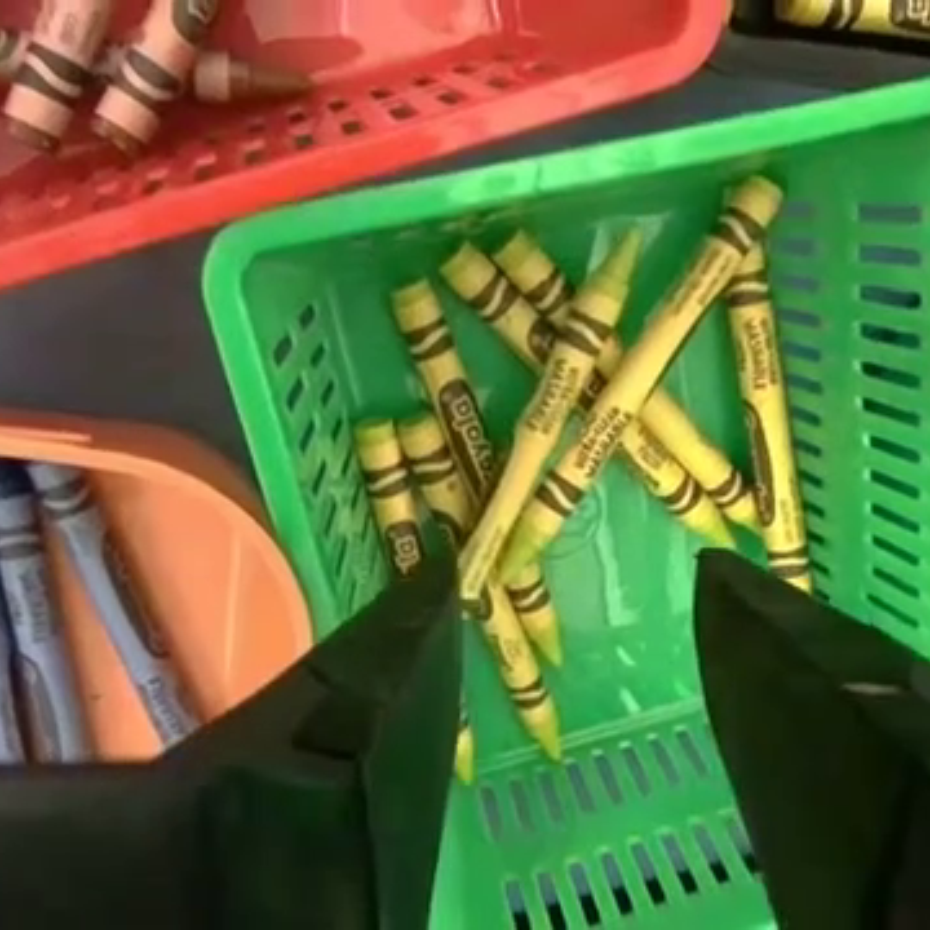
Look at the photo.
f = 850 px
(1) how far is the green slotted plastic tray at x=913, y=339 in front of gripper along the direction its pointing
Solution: 4.2 centimetres.
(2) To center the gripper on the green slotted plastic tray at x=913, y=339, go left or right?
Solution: Right.
